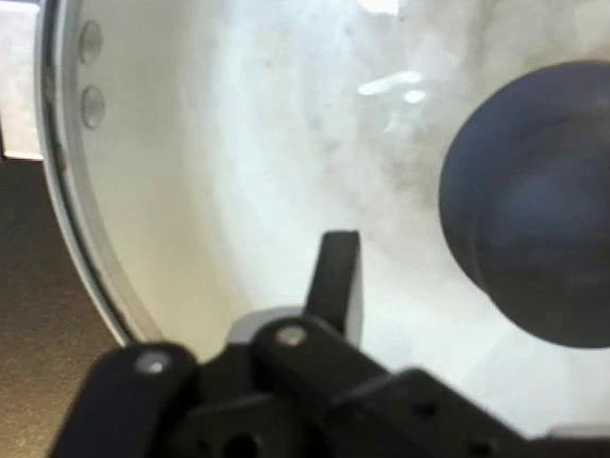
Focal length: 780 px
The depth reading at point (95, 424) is 0.101 metres.
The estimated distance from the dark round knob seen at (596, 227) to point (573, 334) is 0.025 metres.
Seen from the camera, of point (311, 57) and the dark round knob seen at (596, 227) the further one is point (311, 57).
